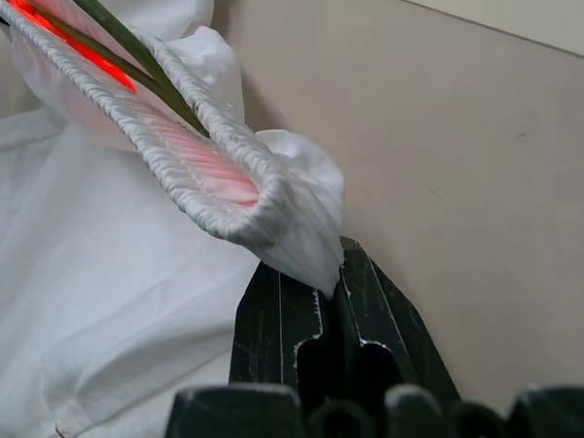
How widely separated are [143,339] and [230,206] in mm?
88

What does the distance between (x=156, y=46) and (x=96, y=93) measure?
1.9 centimetres

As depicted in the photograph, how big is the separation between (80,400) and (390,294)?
0.127 meters

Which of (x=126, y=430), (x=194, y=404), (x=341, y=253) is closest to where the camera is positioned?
(x=194, y=404)

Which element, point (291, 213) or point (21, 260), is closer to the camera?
point (291, 213)

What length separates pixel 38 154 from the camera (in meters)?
0.218

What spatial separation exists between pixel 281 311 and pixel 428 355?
2.4cm

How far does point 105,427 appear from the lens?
13.0 centimetres

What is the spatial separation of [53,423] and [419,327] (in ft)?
0.479

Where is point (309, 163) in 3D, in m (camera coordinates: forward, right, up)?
(0.096, 0.004, 0.014)

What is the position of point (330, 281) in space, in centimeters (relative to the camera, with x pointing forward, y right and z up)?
(6.6, 0.7, -1.1)

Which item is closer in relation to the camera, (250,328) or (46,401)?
(250,328)

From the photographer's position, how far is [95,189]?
192 mm

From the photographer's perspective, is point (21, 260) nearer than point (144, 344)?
No

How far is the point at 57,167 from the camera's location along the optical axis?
0.683ft

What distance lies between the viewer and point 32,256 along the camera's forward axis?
0.628ft

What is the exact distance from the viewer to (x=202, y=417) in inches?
1.84

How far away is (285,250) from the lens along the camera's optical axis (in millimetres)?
64

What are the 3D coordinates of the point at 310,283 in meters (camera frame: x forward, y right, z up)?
(0.065, 0.003, -0.011)

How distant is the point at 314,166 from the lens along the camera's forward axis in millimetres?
95

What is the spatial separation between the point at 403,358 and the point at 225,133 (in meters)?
0.047

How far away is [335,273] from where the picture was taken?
0.219 ft

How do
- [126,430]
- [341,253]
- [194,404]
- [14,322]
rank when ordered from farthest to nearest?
[14,322], [126,430], [341,253], [194,404]
